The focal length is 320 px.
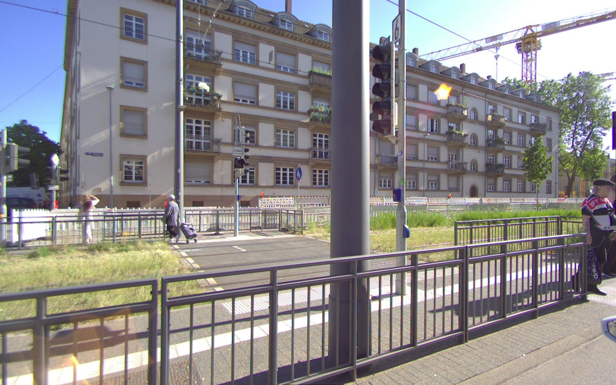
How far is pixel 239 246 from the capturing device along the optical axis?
938 cm

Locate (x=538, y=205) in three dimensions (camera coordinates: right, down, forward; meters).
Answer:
(19.63, 0.86, 27.19)

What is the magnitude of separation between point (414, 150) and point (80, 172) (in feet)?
100

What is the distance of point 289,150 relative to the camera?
27.4 metres

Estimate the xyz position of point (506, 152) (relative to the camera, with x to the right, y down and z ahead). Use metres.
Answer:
(27.32, -5.71, 44.11)

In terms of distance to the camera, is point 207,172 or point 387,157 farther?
point 387,157

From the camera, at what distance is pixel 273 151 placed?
26691mm

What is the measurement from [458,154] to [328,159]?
1604 inches

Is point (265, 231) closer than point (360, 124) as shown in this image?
No

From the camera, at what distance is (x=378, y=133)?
16.0ft

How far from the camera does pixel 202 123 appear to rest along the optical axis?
24019mm

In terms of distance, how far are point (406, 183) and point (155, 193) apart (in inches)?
991

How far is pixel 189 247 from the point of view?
29.8ft

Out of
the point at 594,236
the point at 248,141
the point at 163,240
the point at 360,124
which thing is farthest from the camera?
the point at 248,141

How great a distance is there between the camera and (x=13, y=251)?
8365mm

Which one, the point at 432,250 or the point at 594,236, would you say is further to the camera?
the point at 432,250

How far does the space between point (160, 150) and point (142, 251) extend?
16128 mm

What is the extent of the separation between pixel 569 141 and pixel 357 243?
203 feet

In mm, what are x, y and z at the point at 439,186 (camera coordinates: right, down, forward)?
(15195, -914, 37176)

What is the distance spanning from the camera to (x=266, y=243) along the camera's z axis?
1014 centimetres

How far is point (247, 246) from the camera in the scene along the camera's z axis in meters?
9.48

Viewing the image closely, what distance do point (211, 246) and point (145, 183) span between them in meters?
15.5

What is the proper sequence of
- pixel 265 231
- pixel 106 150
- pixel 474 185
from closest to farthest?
1. pixel 265 231
2. pixel 106 150
3. pixel 474 185
